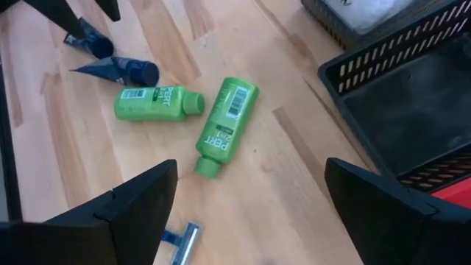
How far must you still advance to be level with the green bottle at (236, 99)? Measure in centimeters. Looks like 12.5 cm.
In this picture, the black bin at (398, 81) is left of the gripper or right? It's right for the black bin at (398, 81).
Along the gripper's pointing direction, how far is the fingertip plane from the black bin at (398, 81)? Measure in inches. 4.7 in ahead.
